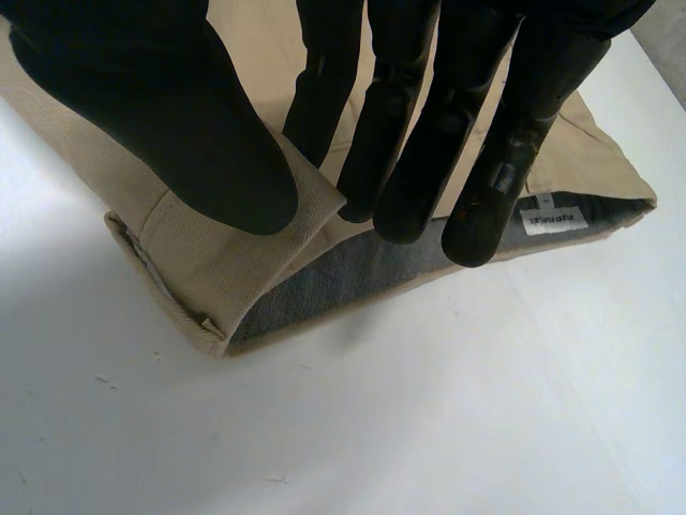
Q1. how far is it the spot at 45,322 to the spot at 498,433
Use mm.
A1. 184

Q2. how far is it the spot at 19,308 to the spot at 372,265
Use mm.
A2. 129

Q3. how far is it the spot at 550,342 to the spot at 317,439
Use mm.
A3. 151

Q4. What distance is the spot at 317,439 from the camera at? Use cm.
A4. 14.9

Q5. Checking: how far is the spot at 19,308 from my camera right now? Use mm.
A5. 123

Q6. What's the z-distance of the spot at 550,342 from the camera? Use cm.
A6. 23.3

